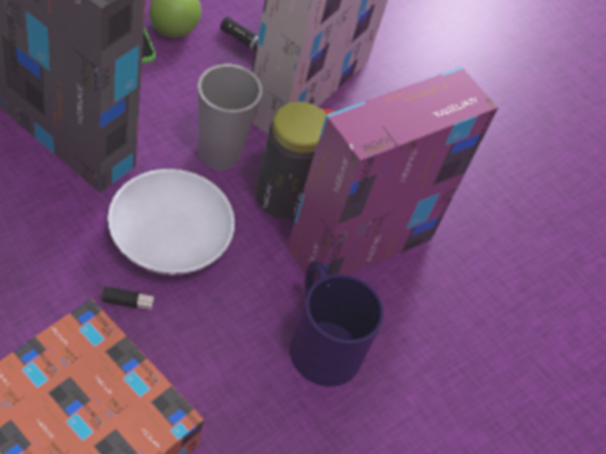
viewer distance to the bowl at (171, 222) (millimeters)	1059
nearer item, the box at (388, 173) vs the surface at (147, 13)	box at (388, 173)
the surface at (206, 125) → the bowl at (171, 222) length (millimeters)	111
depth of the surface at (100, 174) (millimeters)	1042
